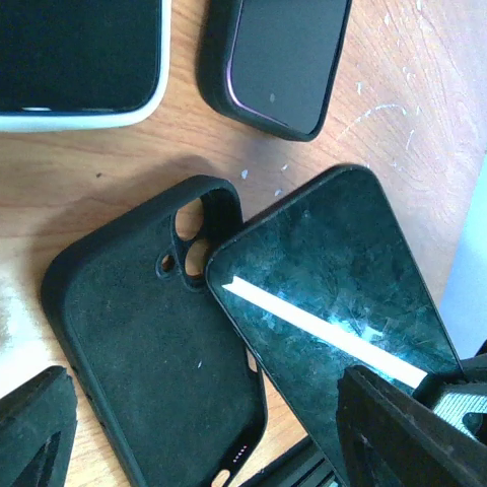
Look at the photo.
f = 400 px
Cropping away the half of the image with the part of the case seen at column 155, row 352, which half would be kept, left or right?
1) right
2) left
1)
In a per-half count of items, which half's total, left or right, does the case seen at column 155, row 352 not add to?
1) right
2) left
1)
